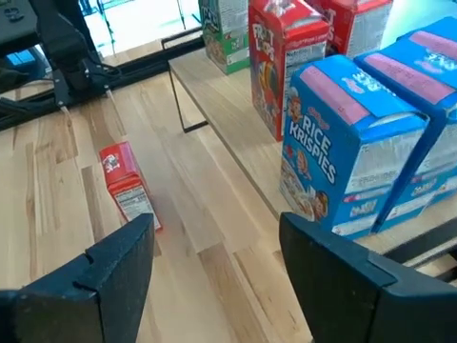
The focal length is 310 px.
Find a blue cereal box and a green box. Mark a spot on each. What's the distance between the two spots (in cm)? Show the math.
Blue cereal box: pixel (353, 128), depth ≈ 15.7 cm
Green box: pixel (225, 29), depth ≈ 37.9 cm
Offset across the image ≈ 15.9 cm
Depth offset = 37.9 - 15.7 = 22.2 cm
Straight-line distance = sqrt(offset across the image^2 + depth offset^2) = sqrt(15.9^2 + 22.2^2) = 27.3 cm
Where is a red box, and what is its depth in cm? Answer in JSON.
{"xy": [358, 17], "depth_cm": 24.9}
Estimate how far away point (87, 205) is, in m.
0.51
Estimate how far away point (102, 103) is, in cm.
70.3
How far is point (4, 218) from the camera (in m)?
0.52
